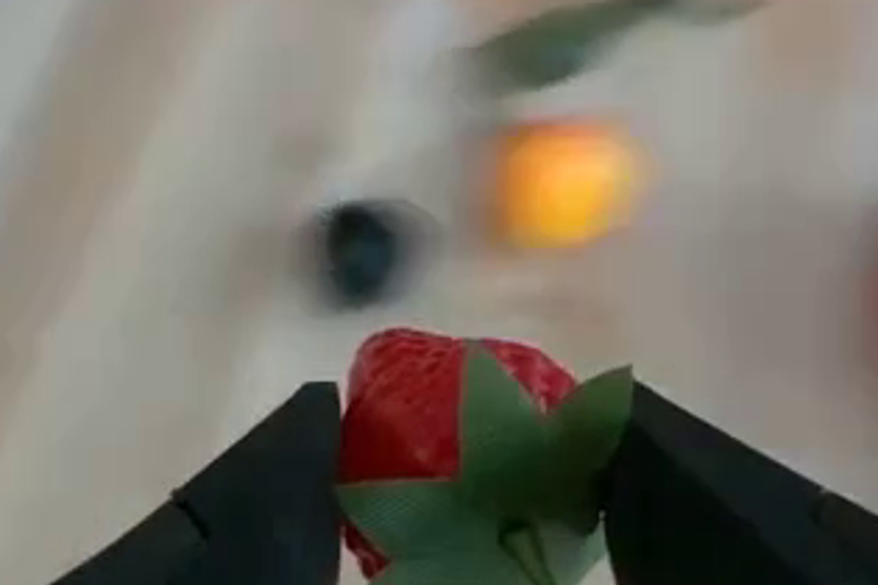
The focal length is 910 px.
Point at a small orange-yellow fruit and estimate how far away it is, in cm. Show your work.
Pixel: (570, 168)
Edges: (567, 121), (567, 246)
Apparent span = 246 − 121 = 125 px
True span ≈ 2.9 cm
Depth = focal length × true span / apparent span = 910 × 2.9 / 125 = 21.1 cm
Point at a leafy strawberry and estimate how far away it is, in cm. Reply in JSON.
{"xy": [478, 444], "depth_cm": 9.5}
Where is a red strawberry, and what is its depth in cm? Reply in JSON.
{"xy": [402, 388], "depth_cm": 10.0}
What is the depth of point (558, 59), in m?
0.23
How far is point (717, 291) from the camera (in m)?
0.23
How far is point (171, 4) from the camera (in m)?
0.23
